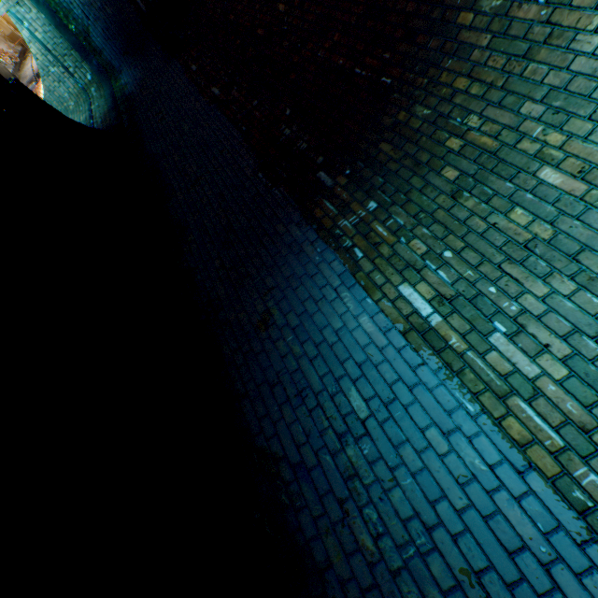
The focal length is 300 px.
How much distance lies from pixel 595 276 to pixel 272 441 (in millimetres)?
2195

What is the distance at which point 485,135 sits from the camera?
7.14ft

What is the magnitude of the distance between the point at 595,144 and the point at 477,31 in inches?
50.4

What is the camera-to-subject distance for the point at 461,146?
7.50 ft

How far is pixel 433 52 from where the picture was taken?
2525 mm

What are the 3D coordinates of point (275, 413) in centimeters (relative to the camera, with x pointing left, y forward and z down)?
(17, 219, 84)

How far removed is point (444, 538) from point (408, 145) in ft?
9.10

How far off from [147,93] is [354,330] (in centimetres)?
717

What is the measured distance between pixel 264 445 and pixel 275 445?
0.27 feet

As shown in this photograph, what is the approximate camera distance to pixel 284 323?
248 cm

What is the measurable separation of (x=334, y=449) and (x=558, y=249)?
184cm

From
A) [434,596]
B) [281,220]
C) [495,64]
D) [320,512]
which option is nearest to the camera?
[434,596]

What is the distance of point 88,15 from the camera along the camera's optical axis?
7434 mm

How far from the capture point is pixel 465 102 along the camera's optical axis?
7.55ft

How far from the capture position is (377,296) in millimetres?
2238

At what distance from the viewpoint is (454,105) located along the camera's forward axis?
2.37 m

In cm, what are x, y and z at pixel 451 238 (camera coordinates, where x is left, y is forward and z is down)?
(-110, 214, -43)

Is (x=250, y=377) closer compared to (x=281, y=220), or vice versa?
(x=250, y=377)

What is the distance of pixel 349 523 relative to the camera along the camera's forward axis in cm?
172

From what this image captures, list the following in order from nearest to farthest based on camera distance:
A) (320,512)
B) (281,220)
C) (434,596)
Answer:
(434,596) < (320,512) < (281,220)

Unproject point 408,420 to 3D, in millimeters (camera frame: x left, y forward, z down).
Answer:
(-668, 1819, 742)

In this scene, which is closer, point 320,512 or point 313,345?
point 320,512

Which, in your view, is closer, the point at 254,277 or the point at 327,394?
the point at 327,394
